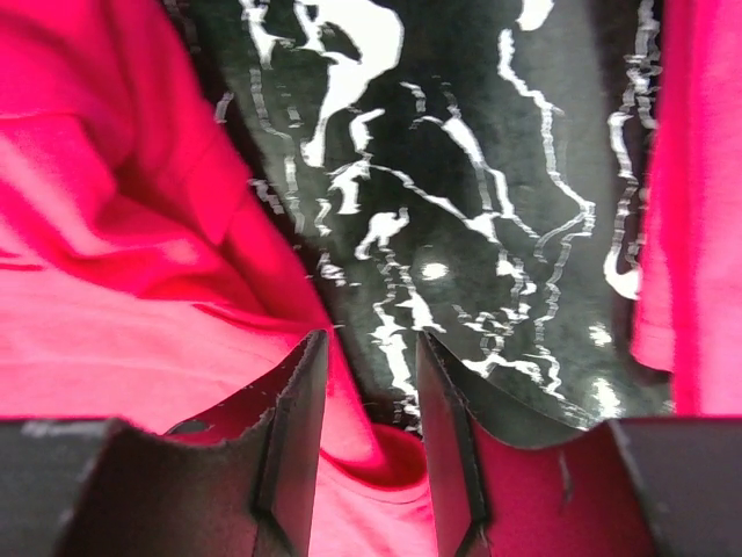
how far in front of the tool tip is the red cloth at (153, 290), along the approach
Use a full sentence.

Counting only the direction the gripper points, the red cloth at (153, 290) is ahead of the jaw tips by 0.5 cm.

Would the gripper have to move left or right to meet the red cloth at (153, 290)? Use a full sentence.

The lateral correction needed for the red cloth at (153, 290) is to the left.

